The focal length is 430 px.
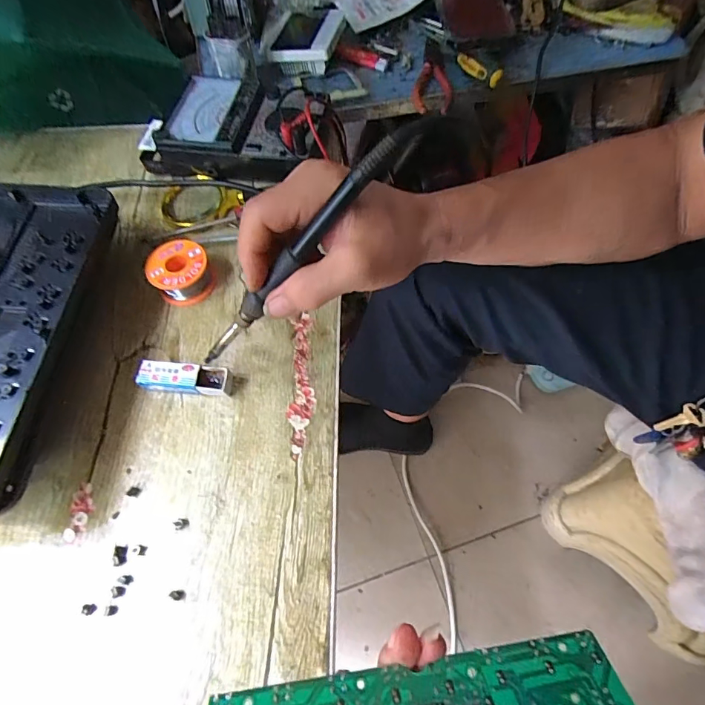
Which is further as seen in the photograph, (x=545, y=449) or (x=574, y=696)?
(x=545, y=449)

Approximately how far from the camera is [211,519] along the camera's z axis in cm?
31.5

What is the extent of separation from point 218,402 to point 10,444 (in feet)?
0.458

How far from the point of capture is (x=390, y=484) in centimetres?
77.6

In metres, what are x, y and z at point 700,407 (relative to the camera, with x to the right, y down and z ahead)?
(0.329, 0.052, 0.408)

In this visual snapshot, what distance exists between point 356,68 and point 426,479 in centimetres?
65.4

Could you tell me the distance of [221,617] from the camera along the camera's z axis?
0.942 feet

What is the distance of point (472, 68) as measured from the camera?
1.774 ft

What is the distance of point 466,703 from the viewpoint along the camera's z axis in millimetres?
214

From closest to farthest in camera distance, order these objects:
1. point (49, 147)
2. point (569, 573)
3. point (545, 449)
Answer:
point (49, 147), point (569, 573), point (545, 449)

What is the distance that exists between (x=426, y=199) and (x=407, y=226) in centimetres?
3.1

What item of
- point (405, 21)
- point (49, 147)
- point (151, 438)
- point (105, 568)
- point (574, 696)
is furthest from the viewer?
point (405, 21)

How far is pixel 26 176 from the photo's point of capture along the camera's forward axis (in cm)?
49.2

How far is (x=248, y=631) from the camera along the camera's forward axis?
0.929 ft

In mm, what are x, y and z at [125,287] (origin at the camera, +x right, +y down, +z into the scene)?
(-207, -59, 392)

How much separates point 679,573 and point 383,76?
0.695 meters

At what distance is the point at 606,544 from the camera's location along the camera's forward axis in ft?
2.067

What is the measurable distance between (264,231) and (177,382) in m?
0.158

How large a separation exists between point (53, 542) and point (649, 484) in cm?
59.8

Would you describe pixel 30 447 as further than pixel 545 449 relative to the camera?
No

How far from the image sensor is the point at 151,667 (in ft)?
0.909

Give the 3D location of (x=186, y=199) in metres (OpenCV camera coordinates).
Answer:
(-0.173, -0.159, 0.449)

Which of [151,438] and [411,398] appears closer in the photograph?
[151,438]
